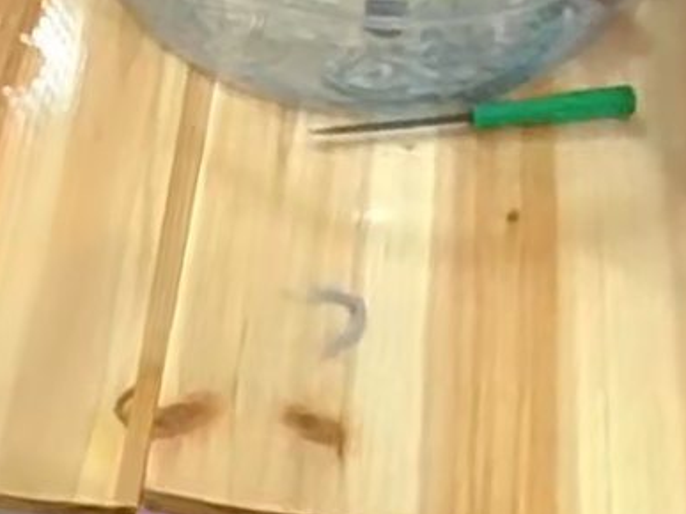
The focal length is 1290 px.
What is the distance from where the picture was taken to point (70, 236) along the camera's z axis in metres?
0.383

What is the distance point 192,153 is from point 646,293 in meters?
0.139

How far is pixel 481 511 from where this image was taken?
1.144ft

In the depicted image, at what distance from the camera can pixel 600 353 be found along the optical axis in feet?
1.226

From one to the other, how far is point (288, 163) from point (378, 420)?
0.289ft

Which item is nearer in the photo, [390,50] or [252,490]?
[252,490]

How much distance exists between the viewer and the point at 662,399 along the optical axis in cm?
36.9

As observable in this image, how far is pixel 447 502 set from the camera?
348mm

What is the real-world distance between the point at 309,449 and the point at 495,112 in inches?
4.94

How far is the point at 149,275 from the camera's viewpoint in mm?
379

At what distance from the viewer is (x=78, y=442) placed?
35.2 centimetres

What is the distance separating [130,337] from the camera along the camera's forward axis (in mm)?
368

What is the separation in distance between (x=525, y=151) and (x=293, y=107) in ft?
0.239

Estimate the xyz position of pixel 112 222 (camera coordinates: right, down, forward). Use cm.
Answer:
(-7.0, -1.0, 38.7)

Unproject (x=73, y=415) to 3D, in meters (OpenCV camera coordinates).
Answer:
(-0.075, 0.044, 0.355)

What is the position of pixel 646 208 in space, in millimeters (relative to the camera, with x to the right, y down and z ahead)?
(89, -15, 400)

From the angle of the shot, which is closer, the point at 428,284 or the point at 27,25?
the point at 428,284

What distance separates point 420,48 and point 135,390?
0.461 ft

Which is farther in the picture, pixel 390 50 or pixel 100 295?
pixel 390 50

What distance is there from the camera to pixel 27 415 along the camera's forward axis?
1.159ft

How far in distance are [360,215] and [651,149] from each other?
9.3 centimetres
